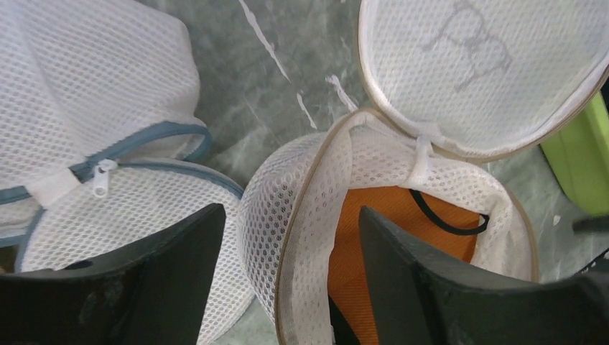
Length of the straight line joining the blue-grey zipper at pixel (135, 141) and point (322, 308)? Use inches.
5.1
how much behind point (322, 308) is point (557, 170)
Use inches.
5.0
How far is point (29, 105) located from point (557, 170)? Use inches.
16.2
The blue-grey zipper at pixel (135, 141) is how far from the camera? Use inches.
6.4
